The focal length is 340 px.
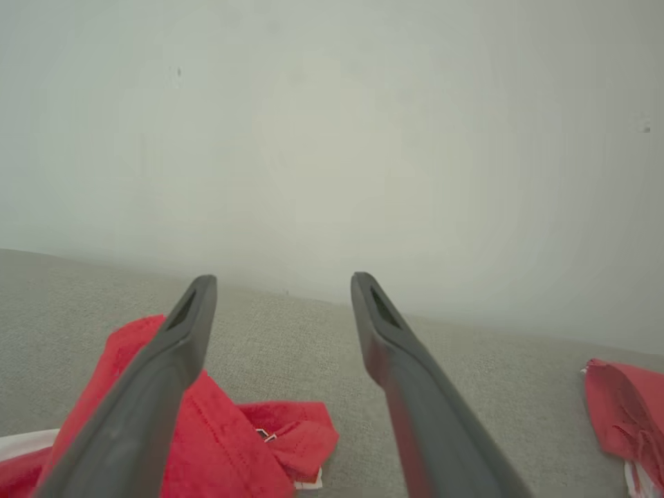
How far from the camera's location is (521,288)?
49.6 cm

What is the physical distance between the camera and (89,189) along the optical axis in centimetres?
56.3

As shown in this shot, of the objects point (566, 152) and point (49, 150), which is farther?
point (49, 150)

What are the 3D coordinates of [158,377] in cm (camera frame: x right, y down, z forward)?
(-3.8, 2.8, 6.8)

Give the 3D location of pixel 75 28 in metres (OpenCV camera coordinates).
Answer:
(-0.376, -0.326, 0.473)

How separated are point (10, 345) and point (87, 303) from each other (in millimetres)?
87

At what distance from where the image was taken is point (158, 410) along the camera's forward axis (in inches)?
2.50

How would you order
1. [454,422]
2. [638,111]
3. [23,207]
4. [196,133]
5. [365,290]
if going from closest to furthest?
[454,422] → [365,290] → [638,111] → [196,133] → [23,207]

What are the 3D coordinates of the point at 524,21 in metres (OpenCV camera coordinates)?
(0.205, -0.243, 0.394)

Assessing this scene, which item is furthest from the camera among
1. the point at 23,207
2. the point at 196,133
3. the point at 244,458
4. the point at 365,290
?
the point at 23,207

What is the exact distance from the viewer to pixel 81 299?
0.374 meters

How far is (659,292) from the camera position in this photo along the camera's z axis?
0.466 m

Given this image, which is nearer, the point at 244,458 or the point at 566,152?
the point at 244,458

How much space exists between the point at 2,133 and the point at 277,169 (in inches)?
20.70

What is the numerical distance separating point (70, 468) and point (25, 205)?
791 millimetres

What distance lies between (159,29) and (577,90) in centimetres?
52.3

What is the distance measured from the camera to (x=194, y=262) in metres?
0.577

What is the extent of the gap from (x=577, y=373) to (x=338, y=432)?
23.7cm

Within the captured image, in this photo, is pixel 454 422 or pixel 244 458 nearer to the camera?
pixel 454 422

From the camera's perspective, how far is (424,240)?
49.5 cm

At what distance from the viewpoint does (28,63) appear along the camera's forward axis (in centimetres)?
50.2

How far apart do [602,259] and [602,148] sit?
140 millimetres

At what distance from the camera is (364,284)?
0.105 m
